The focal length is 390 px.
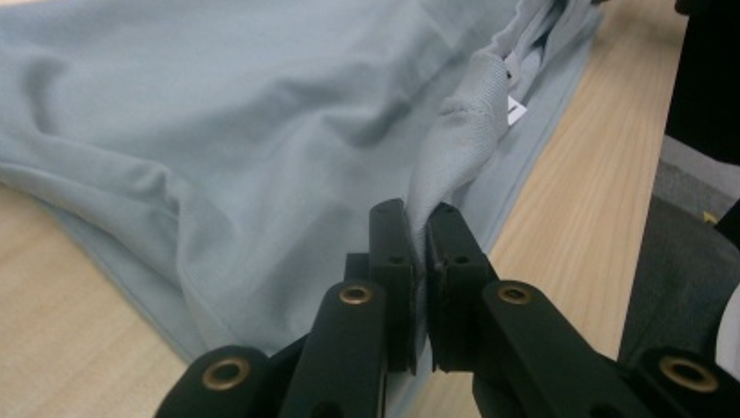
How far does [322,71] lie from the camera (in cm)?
18.7

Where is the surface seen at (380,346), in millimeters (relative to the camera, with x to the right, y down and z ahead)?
(2, 20, 58)

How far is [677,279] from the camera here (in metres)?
0.277

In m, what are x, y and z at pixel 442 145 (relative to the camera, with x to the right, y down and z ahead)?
(0.023, -0.020, 0.127)

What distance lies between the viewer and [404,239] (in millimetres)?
88

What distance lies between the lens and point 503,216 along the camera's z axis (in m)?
0.181

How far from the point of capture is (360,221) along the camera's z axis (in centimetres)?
15.8

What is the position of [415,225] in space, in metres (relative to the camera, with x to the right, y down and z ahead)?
(0.012, 0.004, 0.102)

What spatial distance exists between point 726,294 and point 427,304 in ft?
1.007

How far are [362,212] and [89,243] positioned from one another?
3.82 inches

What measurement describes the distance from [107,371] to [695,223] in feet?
1.326

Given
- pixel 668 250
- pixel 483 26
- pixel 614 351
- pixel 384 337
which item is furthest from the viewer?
pixel 668 250

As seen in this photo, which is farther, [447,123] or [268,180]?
[268,180]

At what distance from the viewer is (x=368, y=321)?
0.208 ft

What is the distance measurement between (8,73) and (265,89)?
92mm

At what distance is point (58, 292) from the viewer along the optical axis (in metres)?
0.124

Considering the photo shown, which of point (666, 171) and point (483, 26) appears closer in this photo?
point (483, 26)

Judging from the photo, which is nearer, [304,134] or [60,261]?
[60,261]

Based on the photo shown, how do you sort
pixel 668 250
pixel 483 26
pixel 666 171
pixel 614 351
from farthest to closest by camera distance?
1. pixel 666 171
2. pixel 668 250
3. pixel 483 26
4. pixel 614 351

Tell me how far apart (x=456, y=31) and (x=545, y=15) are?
0.203 ft

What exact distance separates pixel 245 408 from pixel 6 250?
13.0cm

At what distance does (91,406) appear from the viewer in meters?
0.110

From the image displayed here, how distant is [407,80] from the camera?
205mm
